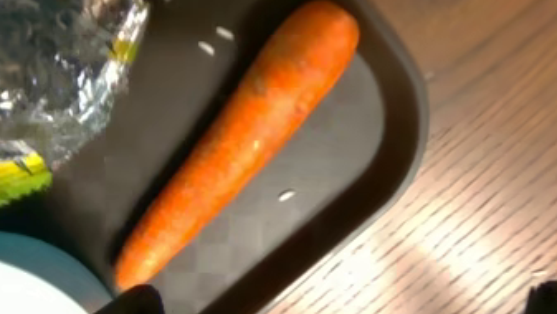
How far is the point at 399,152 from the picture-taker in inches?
8.71

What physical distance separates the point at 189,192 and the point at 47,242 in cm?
6.4

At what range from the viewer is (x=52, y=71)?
0.192 meters

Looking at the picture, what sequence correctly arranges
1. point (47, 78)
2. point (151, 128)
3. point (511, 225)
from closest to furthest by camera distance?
point (47, 78) < point (151, 128) < point (511, 225)

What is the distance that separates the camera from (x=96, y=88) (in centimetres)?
19.5

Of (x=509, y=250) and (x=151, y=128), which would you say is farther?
(x=509, y=250)

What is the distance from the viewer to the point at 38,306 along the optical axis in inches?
7.61

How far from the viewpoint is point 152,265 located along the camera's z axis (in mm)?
216

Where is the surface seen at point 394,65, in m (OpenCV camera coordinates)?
(0.047, -0.037, 0.209)

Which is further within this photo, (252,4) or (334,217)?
(334,217)

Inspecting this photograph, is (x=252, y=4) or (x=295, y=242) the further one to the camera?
(x=295, y=242)

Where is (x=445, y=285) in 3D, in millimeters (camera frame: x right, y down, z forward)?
(77, 59, 243)

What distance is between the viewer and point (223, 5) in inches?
8.18

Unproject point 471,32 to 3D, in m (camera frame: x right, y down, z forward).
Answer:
(0.083, -0.053, 0.218)

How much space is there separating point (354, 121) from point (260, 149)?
0.149 feet

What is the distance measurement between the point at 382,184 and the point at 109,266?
116mm

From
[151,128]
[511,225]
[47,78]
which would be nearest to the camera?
[47,78]

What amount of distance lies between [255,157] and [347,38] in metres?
0.055

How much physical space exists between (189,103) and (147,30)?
31 mm

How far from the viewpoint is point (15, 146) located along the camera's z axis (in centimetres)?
16.9

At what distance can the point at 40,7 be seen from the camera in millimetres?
187

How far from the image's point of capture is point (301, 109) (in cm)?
19.5
